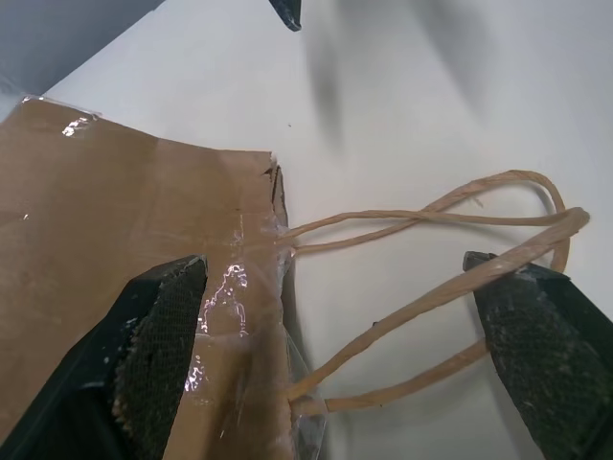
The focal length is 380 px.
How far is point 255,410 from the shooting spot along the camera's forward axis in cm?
10.8

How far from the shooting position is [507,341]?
0.266 feet

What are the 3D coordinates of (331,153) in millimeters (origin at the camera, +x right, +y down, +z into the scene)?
(12, -41, 204)

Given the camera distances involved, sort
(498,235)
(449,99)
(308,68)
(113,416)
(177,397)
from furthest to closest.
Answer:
(308,68), (449,99), (498,235), (177,397), (113,416)

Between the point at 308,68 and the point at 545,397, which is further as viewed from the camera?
the point at 308,68

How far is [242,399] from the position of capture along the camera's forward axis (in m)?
0.111

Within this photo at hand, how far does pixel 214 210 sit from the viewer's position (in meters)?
0.159

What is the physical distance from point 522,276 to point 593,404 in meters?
0.025

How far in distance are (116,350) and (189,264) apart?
0.106ft

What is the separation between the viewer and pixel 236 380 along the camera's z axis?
0.114 metres

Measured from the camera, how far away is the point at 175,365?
0.078m

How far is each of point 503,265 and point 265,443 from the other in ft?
0.247

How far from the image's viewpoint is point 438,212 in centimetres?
14.6

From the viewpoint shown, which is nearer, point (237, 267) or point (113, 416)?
point (113, 416)

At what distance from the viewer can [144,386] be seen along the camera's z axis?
2.54 inches

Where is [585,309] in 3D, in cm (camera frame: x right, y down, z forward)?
(4.8, 1.4, 6.6)

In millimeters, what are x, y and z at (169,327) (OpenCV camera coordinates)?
(-28, 19, 75)

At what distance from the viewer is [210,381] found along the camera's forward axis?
114 millimetres

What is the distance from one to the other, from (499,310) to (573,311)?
19 mm

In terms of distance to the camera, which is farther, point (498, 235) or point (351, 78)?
point (351, 78)

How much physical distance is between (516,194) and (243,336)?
10.6 centimetres

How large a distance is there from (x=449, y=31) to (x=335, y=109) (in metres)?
0.076

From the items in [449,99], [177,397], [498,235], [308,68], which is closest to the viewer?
[177,397]
